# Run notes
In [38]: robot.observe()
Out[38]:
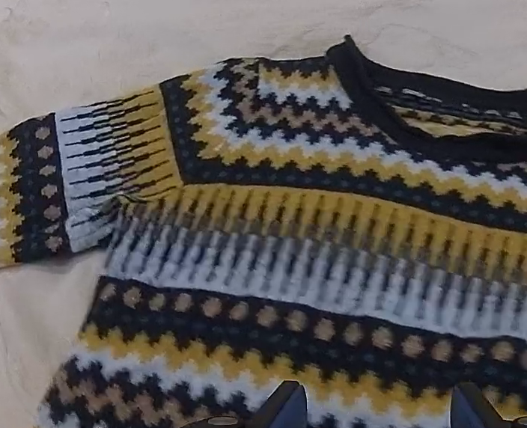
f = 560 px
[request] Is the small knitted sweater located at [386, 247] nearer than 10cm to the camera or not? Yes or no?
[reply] no
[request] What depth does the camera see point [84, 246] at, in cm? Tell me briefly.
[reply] Estimated at 34.6cm.
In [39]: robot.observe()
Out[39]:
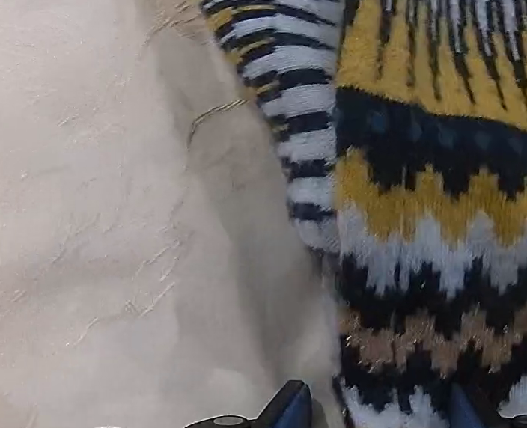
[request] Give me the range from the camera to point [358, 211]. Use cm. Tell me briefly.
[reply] That's 13.8cm.
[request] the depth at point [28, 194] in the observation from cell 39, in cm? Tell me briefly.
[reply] About 16.0cm.
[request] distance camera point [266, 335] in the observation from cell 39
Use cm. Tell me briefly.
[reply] 14.8cm or so.
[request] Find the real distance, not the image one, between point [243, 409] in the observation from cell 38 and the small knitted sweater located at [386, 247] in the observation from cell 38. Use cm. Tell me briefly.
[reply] Close to 12.2cm.
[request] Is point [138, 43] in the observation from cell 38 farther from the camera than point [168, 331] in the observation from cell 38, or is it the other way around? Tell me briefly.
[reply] Farther: point [138, 43] in the observation from cell 38
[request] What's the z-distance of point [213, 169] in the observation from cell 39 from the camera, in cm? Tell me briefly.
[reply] Approximately 16.5cm.
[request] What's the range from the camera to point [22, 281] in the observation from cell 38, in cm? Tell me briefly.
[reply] That's 33.4cm.
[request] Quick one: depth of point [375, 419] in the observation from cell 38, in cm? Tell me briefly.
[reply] Point [375, 419] in the observation from cell 38 sits about 25.6cm away.
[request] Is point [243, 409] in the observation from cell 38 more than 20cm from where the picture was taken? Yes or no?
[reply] yes
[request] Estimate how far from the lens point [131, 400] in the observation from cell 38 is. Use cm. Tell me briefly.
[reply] Roughly 27.3cm from the viewpoint.
